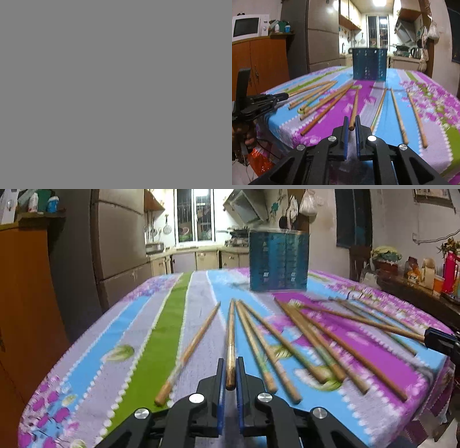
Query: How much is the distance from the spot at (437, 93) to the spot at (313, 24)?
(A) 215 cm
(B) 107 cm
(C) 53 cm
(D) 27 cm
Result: (B) 107 cm
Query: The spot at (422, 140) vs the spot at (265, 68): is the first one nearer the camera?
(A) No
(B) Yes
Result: (B) Yes
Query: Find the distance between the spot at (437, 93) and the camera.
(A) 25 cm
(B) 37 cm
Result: (A) 25 cm
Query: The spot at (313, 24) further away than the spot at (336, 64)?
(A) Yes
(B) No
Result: (B) No
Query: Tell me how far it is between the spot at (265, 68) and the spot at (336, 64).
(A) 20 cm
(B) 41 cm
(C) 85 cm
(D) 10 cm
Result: (C) 85 cm
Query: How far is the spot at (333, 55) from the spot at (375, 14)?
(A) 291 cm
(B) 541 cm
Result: (A) 291 cm
